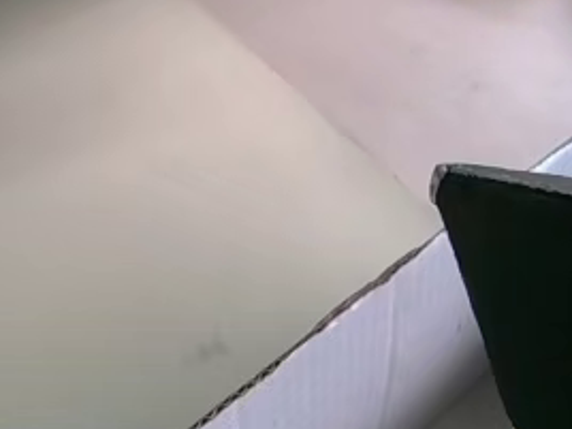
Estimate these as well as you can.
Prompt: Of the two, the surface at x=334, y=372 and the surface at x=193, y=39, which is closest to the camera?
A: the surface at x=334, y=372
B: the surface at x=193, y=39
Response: A

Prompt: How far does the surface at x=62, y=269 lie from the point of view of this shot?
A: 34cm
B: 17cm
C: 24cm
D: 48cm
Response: A

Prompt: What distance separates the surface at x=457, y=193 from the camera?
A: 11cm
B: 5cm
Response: A

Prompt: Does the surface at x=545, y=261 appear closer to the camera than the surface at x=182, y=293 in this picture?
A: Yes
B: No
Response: A

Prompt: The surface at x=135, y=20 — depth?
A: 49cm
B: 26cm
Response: A

